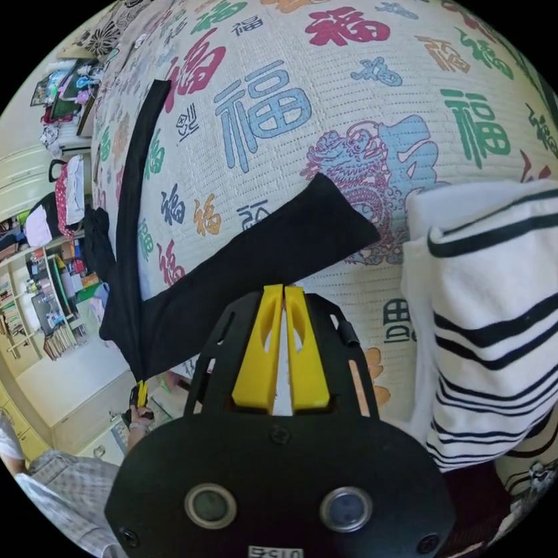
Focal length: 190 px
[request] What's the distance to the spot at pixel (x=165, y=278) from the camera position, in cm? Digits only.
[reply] 38.4
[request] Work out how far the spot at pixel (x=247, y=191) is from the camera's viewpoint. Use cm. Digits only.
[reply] 23.3
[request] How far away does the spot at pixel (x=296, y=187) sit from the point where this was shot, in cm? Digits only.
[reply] 20.4
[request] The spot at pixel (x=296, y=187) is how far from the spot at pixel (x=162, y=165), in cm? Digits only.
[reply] 28.4
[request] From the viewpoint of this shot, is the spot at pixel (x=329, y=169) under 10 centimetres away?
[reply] no
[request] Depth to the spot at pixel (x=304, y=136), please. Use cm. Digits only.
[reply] 18.1
